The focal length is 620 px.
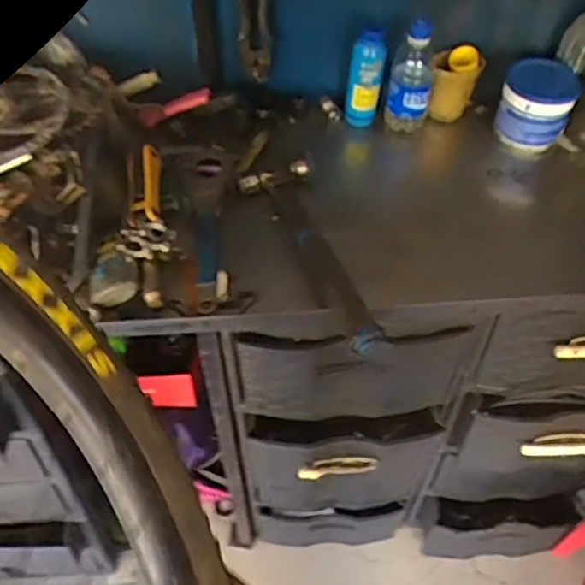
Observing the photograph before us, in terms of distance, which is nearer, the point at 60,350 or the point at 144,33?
the point at 60,350

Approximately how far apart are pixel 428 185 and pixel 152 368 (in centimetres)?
69.4

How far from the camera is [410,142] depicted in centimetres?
97.2

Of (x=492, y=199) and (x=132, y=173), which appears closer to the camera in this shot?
(x=132, y=173)

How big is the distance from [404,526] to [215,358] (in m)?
0.822

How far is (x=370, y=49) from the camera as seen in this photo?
0.866m

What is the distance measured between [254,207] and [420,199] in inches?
13.15

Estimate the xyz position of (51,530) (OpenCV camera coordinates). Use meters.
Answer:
(-0.438, 0.433, 1.129)

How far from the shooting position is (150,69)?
3.015ft

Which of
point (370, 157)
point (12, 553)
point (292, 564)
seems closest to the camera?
point (370, 157)

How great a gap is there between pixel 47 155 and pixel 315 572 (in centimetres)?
102.2

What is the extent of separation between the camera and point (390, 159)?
100.3 centimetres

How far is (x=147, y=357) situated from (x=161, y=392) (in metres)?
0.089

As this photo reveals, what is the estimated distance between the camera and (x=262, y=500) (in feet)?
3.945

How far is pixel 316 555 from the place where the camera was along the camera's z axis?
4.392 ft

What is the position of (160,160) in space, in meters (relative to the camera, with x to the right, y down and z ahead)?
(-0.176, -0.176, 0.824)

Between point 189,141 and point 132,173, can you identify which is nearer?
point 132,173

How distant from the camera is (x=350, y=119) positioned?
968 millimetres

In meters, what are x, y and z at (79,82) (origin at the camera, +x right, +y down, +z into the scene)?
(-0.292, -0.287, 0.849)

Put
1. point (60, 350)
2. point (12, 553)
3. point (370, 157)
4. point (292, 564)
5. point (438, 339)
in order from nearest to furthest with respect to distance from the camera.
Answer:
point (60, 350)
point (438, 339)
point (370, 157)
point (12, 553)
point (292, 564)

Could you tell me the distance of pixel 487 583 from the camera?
1309 mm

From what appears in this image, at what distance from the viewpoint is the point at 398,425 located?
94.8 cm

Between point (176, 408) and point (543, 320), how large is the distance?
2.579 feet
